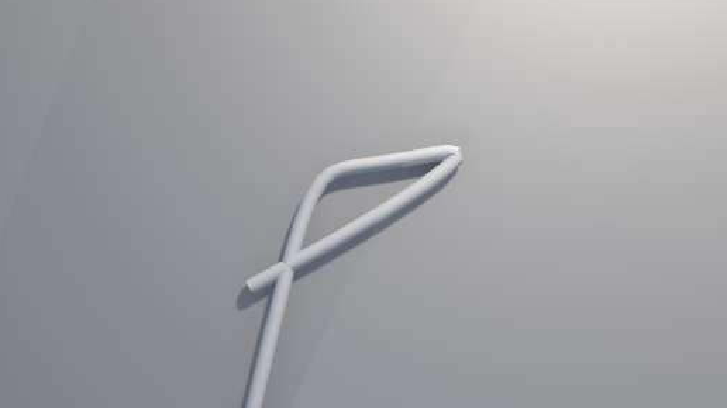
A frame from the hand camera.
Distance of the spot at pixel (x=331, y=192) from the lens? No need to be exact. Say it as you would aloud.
Two hundred fifty-eight millimetres
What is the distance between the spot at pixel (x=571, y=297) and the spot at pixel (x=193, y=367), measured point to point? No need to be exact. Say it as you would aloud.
One hundred sixty millimetres
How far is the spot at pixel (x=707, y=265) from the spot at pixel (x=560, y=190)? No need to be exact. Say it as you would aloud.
Sixty-seven millimetres
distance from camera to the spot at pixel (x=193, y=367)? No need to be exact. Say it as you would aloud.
Two hundred forty-five millimetres
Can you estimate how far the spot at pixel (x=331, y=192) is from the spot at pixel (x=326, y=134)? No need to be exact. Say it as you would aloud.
Twenty-six millimetres
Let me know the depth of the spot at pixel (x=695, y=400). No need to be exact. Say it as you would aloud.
Two hundred forty-four millimetres
